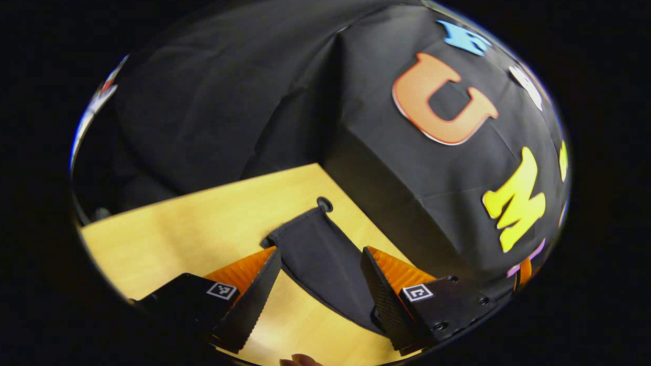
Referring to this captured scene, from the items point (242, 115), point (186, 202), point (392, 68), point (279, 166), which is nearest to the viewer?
point (186, 202)

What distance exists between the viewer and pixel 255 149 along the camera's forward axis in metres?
0.581

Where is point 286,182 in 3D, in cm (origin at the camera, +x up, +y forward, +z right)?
(0.1, 45.6, -10.8)

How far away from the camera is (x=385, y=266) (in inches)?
3.90

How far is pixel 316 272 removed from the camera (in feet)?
0.946

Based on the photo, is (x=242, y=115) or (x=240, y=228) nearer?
(x=240, y=228)

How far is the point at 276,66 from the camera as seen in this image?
37.1 cm

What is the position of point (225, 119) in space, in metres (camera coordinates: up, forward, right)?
(0.232, 0.437, -0.321)

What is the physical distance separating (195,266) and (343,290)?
0.286 meters

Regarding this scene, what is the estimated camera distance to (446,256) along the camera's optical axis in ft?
1.319

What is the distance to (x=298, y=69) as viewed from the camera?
1.369 feet

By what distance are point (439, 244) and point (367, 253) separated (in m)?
0.460

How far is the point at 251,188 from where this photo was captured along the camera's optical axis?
363mm

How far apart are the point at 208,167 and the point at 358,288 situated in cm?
65.9

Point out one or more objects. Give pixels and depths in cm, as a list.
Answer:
- black cloth wall [228, 97]: 37.7 cm
- wooden tabletop [202, 224]: 22.3 cm

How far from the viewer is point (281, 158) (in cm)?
62.6

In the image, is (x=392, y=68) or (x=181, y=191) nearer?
(x=392, y=68)

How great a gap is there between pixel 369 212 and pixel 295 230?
11.67 inches
